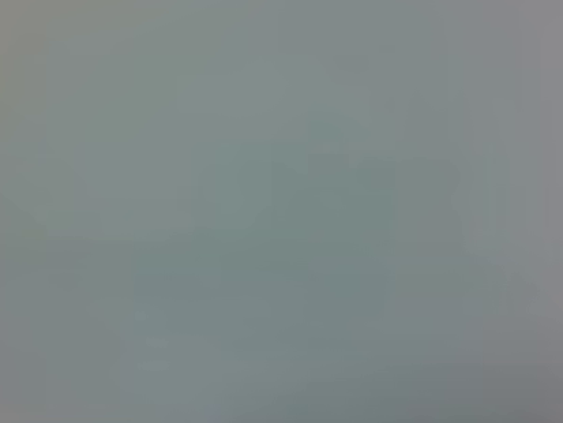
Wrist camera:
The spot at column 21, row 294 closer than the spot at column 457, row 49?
yes
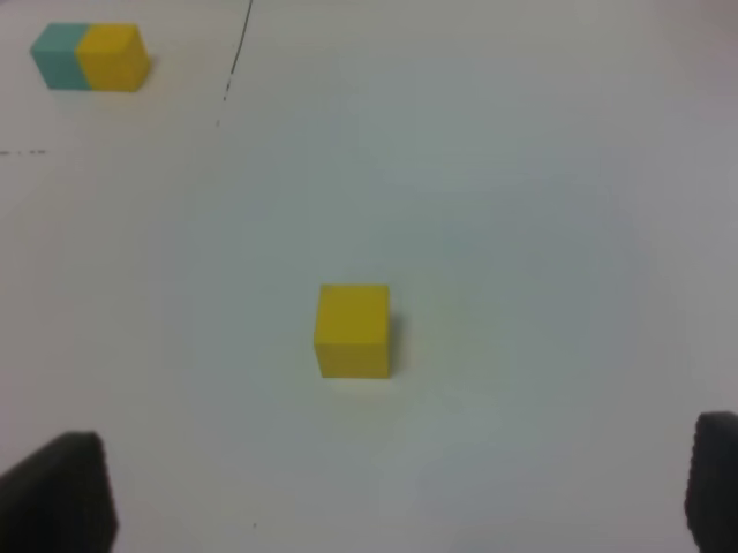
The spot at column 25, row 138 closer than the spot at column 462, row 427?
no
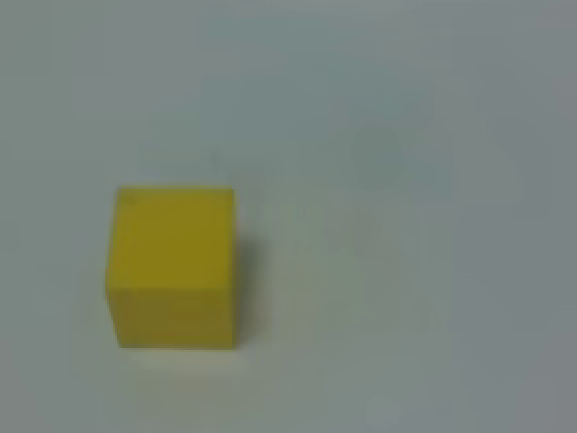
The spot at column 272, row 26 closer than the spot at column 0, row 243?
no
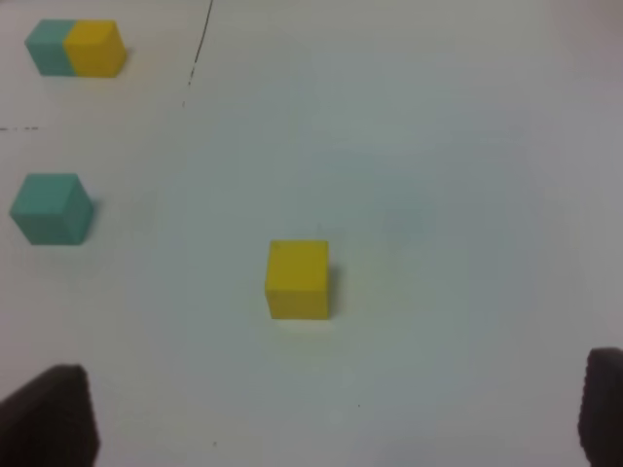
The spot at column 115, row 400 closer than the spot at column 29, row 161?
yes
